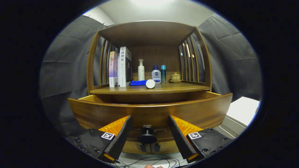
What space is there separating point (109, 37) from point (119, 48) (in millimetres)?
218

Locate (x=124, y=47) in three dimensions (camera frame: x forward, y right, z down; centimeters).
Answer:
(37.2, -15.7, -26.8)

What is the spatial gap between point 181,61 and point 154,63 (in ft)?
0.732

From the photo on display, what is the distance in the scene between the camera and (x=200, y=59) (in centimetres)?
100.1

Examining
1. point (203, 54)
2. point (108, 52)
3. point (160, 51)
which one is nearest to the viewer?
point (203, 54)

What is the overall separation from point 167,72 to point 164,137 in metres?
0.533

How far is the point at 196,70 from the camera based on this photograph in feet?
1.188

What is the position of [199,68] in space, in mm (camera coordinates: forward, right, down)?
(1013, 772, -346)

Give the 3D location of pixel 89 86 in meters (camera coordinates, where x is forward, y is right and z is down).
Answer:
(0.260, -0.277, -0.003)

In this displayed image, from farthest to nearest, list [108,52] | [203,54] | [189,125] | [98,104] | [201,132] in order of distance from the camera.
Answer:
1. [108,52]
2. [203,54]
3. [98,104]
4. [189,125]
5. [201,132]

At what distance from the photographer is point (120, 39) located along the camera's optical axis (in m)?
0.390

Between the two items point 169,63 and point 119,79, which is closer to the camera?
point 119,79

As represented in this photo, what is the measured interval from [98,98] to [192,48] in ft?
1.956

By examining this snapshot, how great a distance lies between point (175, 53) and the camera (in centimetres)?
57.5

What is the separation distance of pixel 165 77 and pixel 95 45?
0.491 m

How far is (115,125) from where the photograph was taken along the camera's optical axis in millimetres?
100

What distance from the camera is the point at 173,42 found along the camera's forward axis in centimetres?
50.0

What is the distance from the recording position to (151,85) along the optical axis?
29.0cm

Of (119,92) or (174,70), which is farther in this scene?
(174,70)

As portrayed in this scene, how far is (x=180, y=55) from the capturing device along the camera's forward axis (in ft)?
1.802

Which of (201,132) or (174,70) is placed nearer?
(201,132)

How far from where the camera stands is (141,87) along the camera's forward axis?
0.358 metres

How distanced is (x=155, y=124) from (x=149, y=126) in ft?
0.041
